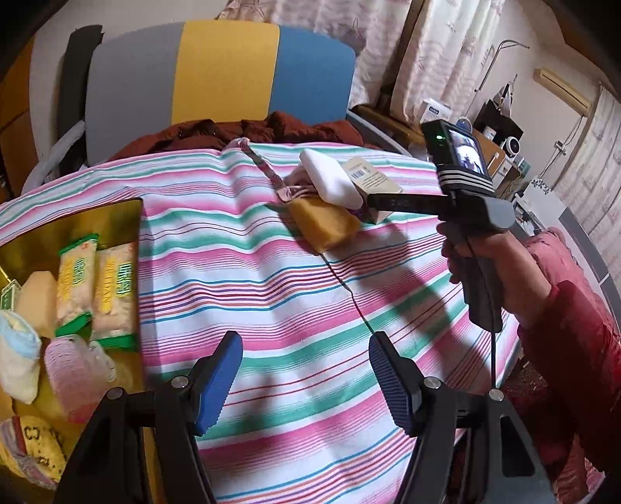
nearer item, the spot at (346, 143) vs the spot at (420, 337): The spot at (420, 337)
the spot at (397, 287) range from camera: 26.4 cm
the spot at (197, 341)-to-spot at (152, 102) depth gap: 38.6 cm
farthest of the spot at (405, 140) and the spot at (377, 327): The spot at (405, 140)
